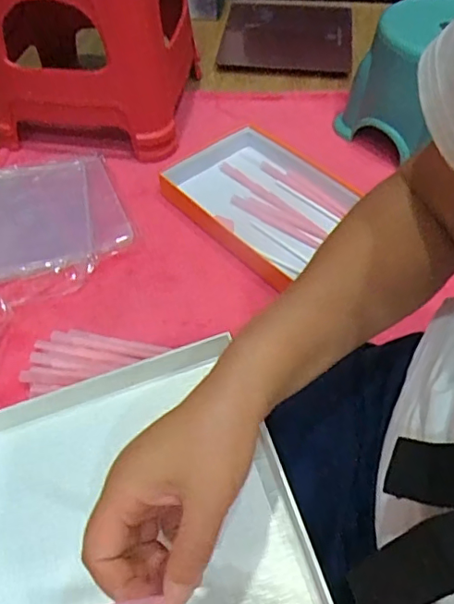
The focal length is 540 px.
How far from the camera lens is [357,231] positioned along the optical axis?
37.5 cm

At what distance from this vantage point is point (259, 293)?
687mm

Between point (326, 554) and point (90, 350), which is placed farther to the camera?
point (90, 350)

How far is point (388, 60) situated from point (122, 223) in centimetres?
48.5

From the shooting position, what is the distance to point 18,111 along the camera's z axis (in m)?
0.830

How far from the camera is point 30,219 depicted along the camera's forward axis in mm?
750

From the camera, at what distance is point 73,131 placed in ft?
2.871

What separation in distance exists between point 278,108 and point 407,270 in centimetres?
67.8

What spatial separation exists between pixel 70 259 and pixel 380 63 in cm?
56.3

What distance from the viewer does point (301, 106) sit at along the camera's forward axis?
3.147ft

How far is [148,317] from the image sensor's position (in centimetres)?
66.8

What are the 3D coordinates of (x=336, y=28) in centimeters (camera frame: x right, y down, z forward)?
(24.1, -60.6, 118.1)

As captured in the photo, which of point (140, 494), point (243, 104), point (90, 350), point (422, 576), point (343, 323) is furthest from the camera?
point (243, 104)

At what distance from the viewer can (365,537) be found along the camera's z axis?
0.379 metres

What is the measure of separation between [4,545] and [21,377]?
0.255 meters

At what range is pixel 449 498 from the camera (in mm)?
255

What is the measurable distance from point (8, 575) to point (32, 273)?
0.420 meters

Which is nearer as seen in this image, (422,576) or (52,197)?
(422,576)

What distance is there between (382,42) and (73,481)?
0.776 metres

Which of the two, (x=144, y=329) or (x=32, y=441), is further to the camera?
(x=144, y=329)

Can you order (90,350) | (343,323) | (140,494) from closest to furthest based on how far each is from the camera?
(140,494) < (343,323) < (90,350)

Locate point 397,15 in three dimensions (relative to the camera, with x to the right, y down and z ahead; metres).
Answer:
(0.262, -0.442, 0.825)

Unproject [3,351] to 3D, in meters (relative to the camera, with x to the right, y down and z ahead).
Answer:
(-0.268, 0.059, 0.640)
